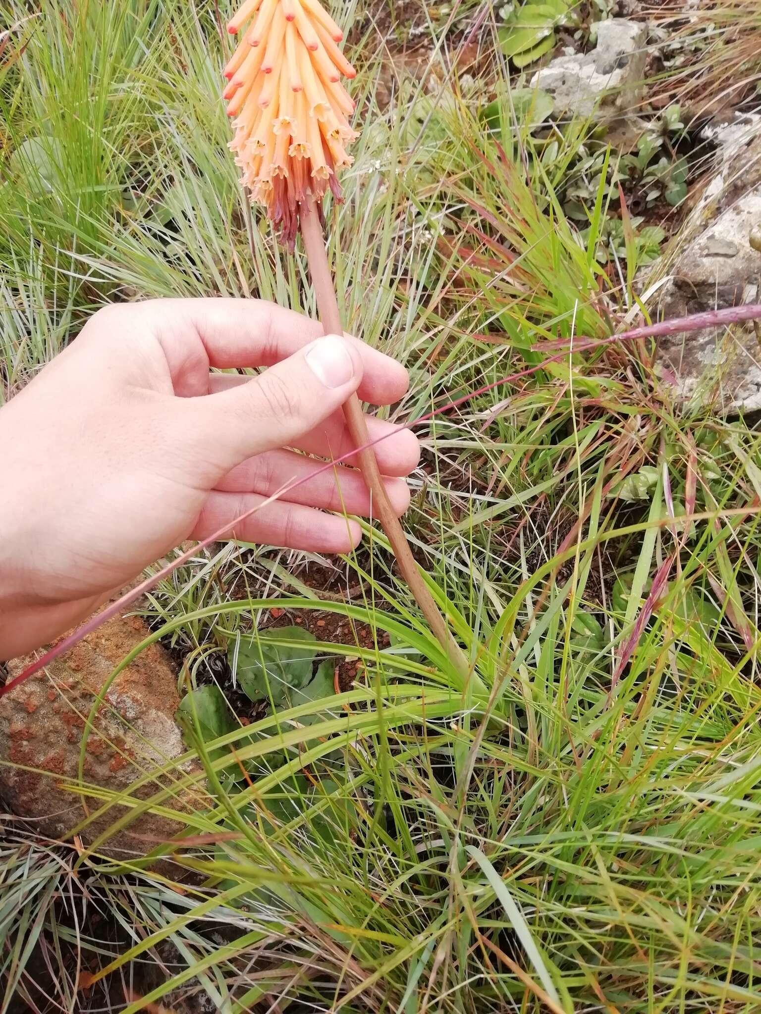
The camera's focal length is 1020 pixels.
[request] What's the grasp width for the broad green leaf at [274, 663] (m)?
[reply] 0.047 m
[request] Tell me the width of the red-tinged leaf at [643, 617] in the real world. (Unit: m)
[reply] 0.005 m
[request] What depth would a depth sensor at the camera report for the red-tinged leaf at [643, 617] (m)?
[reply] 0.474 m
